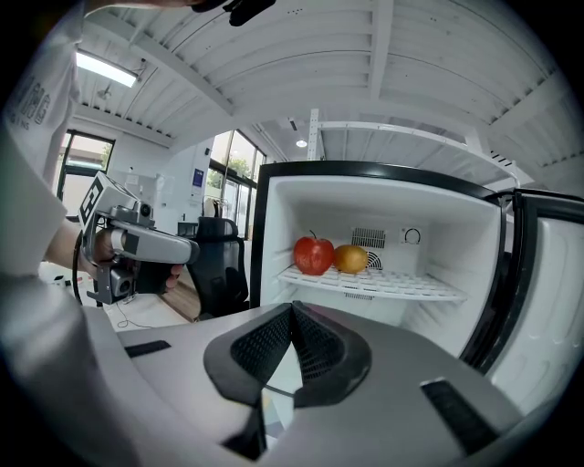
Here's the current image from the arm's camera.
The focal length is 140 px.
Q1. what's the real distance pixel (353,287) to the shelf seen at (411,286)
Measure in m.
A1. 0.125 metres or so.

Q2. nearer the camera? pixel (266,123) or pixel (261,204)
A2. It's pixel (261,204).

